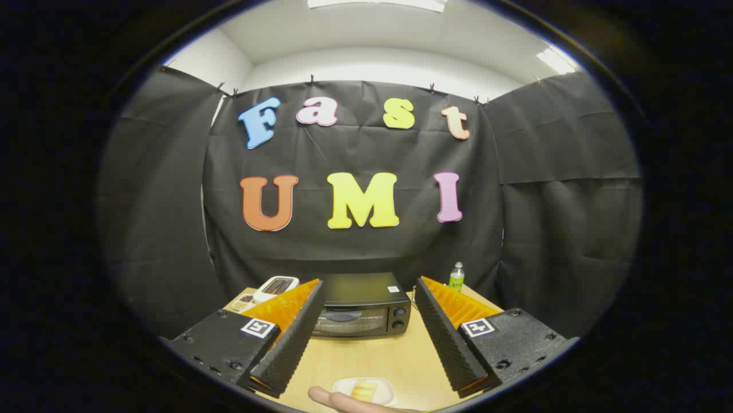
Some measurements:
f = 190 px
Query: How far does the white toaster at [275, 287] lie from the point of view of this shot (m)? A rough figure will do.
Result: 0.55 metres
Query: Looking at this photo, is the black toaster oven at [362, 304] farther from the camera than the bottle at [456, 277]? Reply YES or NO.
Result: NO
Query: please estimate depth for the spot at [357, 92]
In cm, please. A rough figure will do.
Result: 91 centimetres
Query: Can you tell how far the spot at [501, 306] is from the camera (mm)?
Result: 859 millimetres
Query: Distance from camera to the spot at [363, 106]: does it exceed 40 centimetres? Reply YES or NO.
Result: YES
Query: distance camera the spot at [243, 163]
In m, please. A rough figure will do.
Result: 0.79 metres
